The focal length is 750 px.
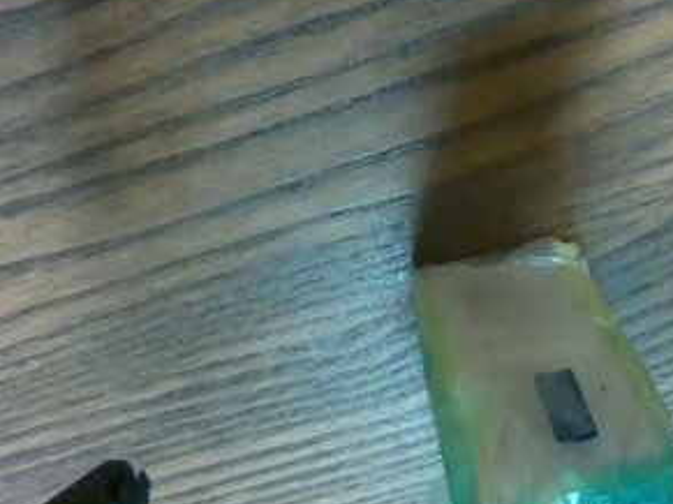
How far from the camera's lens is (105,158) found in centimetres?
11.7

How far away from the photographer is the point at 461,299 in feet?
0.374

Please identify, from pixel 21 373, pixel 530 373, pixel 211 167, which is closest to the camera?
pixel 530 373

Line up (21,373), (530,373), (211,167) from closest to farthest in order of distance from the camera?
(530,373) → (211,167) → (21,373)

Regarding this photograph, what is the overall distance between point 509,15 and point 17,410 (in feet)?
0.365

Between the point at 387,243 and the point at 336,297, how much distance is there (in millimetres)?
14

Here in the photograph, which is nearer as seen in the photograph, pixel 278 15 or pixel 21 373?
pixel 278 15

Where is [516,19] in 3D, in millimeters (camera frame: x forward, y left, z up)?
(103, -26, 33)

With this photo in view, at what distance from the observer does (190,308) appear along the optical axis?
132 mm

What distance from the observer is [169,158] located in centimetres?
11.7

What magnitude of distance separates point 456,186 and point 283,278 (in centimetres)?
3.3

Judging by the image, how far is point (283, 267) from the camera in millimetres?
127

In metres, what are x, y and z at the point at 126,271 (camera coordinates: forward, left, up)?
(0.128, 0.034, -0.003)

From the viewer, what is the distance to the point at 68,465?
153 mm

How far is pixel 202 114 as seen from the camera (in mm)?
113

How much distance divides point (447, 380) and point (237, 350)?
4.6cm

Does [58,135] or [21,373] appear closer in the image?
[58,135]

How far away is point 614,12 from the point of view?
0.101 meters

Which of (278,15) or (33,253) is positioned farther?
(33,253)

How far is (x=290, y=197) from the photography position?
12.0 cm

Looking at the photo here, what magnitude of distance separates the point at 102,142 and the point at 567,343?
7.4 centimetres

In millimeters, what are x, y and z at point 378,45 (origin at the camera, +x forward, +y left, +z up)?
(106, -6, 29)
